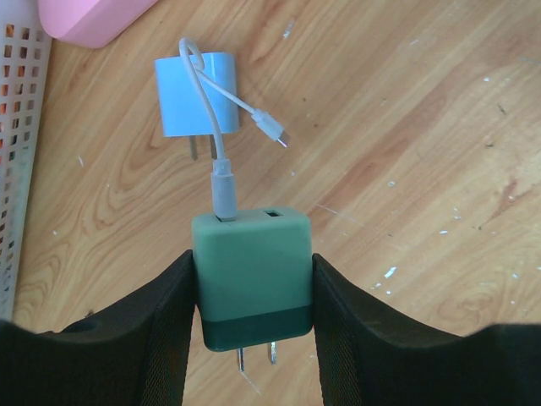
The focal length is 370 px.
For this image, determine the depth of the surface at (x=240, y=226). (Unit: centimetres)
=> 11.8 centimetres
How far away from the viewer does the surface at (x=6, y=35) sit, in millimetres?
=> 184 millimetres
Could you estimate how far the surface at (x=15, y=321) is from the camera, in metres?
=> 0.306 metres
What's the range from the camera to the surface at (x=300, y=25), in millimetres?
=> 199 millimetres
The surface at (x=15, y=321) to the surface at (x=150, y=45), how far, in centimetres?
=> 26.3 centimetres
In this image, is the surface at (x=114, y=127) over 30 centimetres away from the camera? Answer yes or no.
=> no
